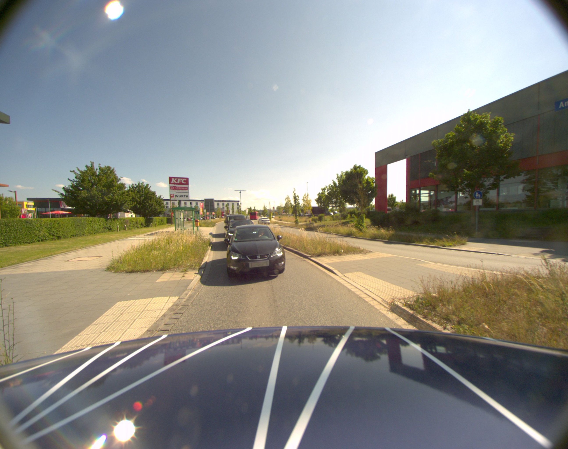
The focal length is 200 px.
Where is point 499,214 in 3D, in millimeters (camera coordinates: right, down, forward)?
(18632, -1090, 17302)

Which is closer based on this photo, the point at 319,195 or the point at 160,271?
the point at 160,271

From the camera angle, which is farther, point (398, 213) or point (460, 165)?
point (398, 213)

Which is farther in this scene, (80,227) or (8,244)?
(80,227)

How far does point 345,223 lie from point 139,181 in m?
30.7

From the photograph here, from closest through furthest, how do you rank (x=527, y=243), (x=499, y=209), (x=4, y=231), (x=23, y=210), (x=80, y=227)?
(x=4, y=231) → (x=527, y=243) → (x=80, y=227) → (x=499, y=209) → (x=23, y=210)

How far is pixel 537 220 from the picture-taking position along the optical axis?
13.8 metres

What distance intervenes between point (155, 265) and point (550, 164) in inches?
1105

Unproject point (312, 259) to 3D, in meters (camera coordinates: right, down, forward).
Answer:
(1.06, 1.27, 7.75)

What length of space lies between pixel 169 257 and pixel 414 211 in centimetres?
2174

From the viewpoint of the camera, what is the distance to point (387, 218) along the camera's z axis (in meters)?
21.8

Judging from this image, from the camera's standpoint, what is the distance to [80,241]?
13.3 metres

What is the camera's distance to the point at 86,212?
58.2 feet

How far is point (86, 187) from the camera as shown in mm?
17801

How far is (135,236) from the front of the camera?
16.3 m

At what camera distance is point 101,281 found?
5.63 meters

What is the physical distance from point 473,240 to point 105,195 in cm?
2966

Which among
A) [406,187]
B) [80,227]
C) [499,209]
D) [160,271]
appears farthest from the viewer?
[406,187]

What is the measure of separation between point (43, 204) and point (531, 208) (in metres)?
93.5

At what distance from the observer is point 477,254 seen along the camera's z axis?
347 inches

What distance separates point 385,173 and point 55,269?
36648 millimetres

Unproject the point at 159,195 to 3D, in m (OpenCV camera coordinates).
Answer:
(-19.11, -4.70, 30.33)

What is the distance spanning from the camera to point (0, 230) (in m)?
9.71
